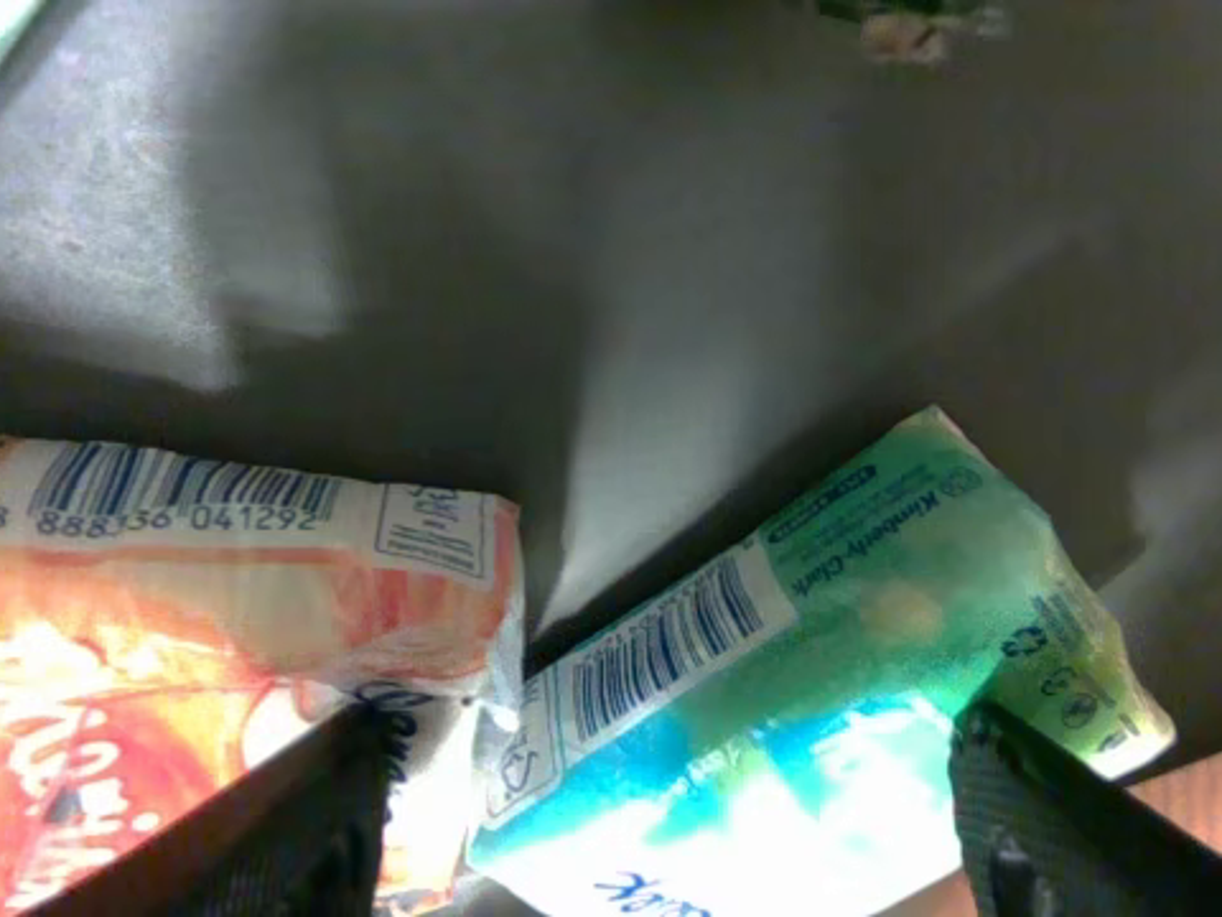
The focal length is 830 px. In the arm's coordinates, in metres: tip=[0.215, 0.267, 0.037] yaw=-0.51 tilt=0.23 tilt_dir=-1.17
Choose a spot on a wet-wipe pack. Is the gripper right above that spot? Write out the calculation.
Wet-wipe pack: at (721, 788)
Spot straight below the gripper: (655, 752)
Gap right in the picture ~ 0.007 m
Gap up in the picture ~ -0.001 m
Picture right, in the arm's axes = (cos(yaw), sin(yaw)) = (cos(-0.51), sin(-0.51)) = (0.873, -0.488)
Picture up, in the arm's axes = (-sin(yaw), cos(yaw)) = (0.488, 0.873)
Move = gap right * picture right + gap up * picture up = 0.007 * (0.873, -0.488) + (-0.001) * (0.488, 0.873) = (0.006, -0.004) m
New position = tip + move = (0.215, 0.267) + (0.006, -0.004) = (0.221, 0.263) m
Distance to move = sqrt(0.006**2 + (-0.004)**2) = 0.007 m
Lined up (within 0.02 m)? 0.007 < 0.02, so yes
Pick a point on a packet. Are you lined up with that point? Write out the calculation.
Packet: at (128, 607)
Spot straight below the gripper: (655, 752)
Gap right in the picture ~ -0.045 m
Gap up in the picture ~ 0.032 m
Picture right, in the arm's axes = (cos(yaw), sin(yaw)) = (cos(-0.51), sin(-0.51)) = (0.873, -0.488)
Picture up, in the arm's axes = (-sin(yaw), cos(yaw)) = (0.488, 0.873)
Move = gap right * picture right + gap up * picture up = -0.045 * (0.873, -0.488) + 0.032 * (0.488, 0.873) = (-0.024, 0.050) m
New position = tip + move = (0.215, 0.267) + (-0.024, 0.050) = (0.191, 0.317) m
Distance to move = sqrt((-0.024)**2 + 0.050**2) = 0.055 m
Lined up (within 0.02 m)? 0.055 >= 0.02, so no
